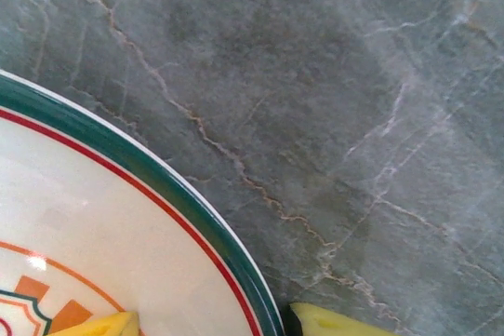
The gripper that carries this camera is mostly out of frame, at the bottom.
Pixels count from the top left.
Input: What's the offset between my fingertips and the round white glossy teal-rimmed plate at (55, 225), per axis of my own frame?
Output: Left 35 mm; up 31 mm; back 3 mm.
